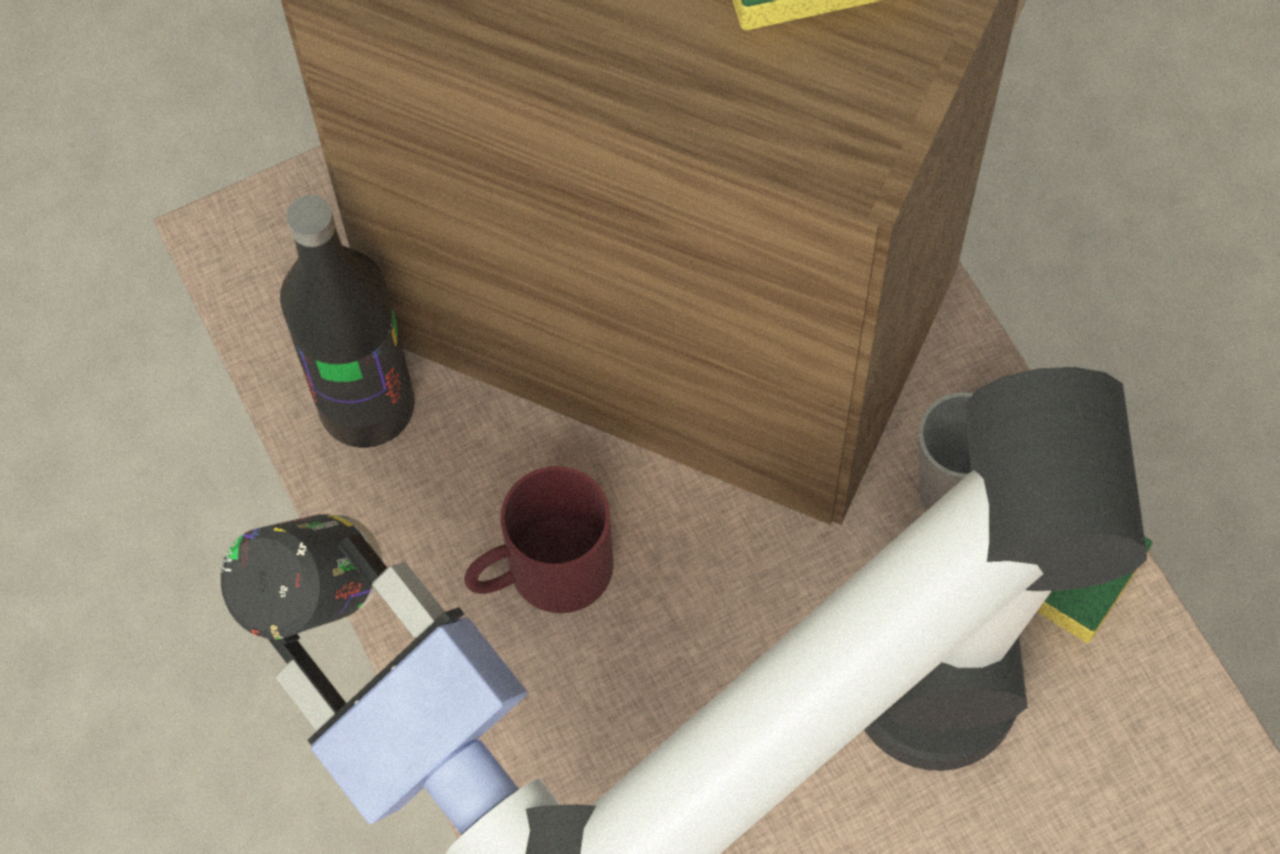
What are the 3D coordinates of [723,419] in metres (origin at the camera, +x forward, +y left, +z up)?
(1.667, -0.060, 0.005)

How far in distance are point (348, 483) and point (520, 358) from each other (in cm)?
17.0

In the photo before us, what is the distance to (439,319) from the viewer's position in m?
1.735

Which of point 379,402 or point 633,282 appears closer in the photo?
point 633,282

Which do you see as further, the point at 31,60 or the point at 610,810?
the point at 31,60

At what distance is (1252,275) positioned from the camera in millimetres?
2723

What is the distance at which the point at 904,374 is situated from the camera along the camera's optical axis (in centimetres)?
176.4

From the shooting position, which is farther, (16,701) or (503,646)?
(16,701)

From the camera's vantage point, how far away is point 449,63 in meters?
1.379

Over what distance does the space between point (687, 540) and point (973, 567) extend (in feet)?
1.536

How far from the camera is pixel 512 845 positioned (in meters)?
1.359

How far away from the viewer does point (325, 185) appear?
1.883m

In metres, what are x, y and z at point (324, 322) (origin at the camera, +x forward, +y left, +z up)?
(1.605, 0.219, 0.073)

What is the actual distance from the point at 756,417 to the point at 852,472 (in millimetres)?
90

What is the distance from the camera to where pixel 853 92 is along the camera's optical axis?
1.366m

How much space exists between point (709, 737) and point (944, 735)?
1.176ft

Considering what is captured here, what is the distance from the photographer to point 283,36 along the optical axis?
113.51 inches

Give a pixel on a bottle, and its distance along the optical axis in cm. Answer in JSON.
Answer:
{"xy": [344, 332], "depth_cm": 161.3}
